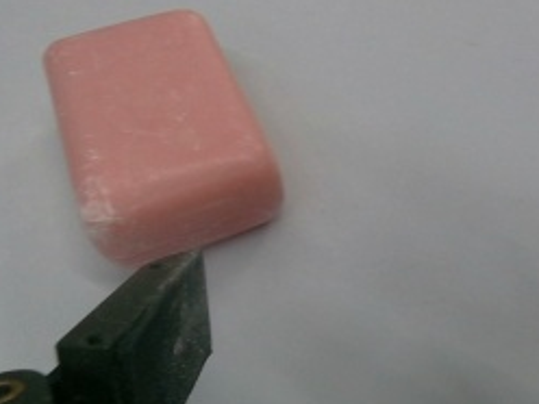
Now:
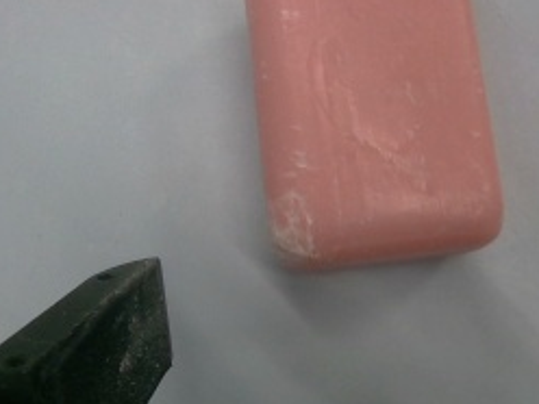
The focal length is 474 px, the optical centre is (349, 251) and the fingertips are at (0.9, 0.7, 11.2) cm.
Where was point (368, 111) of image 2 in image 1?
[143, 113]
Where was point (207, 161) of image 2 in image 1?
[46, 218]
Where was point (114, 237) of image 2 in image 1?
out of view
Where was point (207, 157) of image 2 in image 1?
[46, 215]
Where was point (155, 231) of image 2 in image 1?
[0, 282]
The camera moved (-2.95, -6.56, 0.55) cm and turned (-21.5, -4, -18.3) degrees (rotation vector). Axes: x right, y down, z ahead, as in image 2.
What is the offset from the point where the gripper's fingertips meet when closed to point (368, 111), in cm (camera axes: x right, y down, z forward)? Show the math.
Match in image 1: (143, 113)
Lens distortion: small
Corrected for the turn = (143, 113) rotated by (21.5, 4, 18.3) degrees = (234, -177)
Parallax in y = -177 - 111 = -288 px
Pixels from centre = -177 - 251 = -428 px
Depth = (focal length · move down - pixels from centre · move ahead) / parallax = (474 · (-6.56) - (-428) · 0.55) / (-288) = (-3109.44 - (-235.4)) / (-288) = -2874.04 / (-288) = 10.0 cm
Right of the camera = (x - centre x) · depth / focal length = (368 - 349) · 10.0 / 474 = 0.4 cm
Down from the camera = (y - centre y) · depth / focal length = (111 - 251) · 10.0 / 474 = -3.0 cm
From the fingertips = (right, down, depth) - fingertips = (0.4, -3.0, 10.0) - (0.9, 0.7, 11.2) = (-0.5, -3.7, -1.2) cm
Would closing now pinch that exact spot? no
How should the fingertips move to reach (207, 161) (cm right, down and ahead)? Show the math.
Match in image 1: (46, 218)
Lens distortion: small
Corrected for the turn = (46, 218) rotated by (21.5, 4, 18.3) degrees = (109, -70)
Parallax in y = -70 - 161 = -231 px
Pixels from centre = -70 - 251 = -321 px
Depth = (focal length · move down - pixels from centre · move ahead) / parallax = (474 · (-6.56) - (-321) · 0.55) / (-231) = (-3109.44 - (-176.55)) / (-231) = -2932.89 / (-231) = 12.7 cm
Right of the camera = (x - centre x) · depth / focal length = (207 - 349) · 12.7 / 474 = -3.8 cm
Down from the camera = (y - centre y) · depth / focal length = (161 - 251) · 12.7 / 474 = -2.4 cm
From the fingertips = (right, down, depth) - fingertips = (-3.8, -2.4, 12.7) - (0.9, 0.7, 11.2) = (-4.7, -3.1, 1.5) cm
Would closing now pinch that exact spot? no
